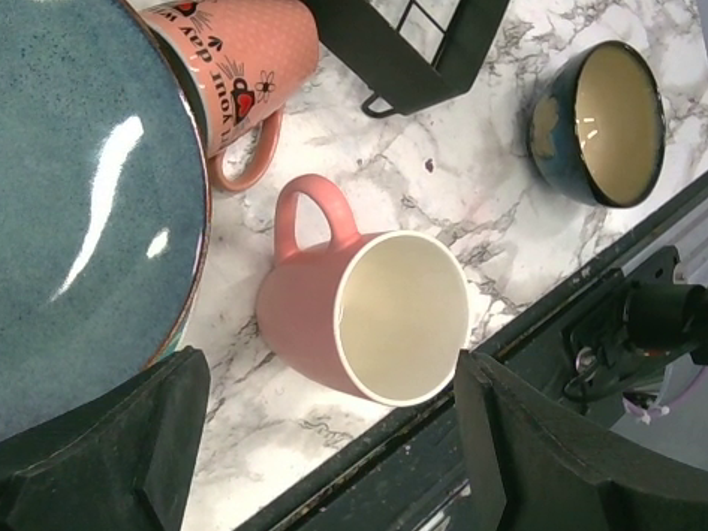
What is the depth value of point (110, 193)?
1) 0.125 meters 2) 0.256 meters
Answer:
2)
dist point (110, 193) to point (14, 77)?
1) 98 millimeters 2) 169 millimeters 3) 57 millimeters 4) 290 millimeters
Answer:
3)
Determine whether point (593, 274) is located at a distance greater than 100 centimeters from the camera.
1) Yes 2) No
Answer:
2)
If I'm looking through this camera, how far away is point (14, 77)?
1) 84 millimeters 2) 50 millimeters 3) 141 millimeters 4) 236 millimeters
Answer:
4)
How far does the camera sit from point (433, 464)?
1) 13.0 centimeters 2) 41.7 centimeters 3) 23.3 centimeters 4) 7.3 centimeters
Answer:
2)
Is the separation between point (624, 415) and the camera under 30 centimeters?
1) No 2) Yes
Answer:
1)
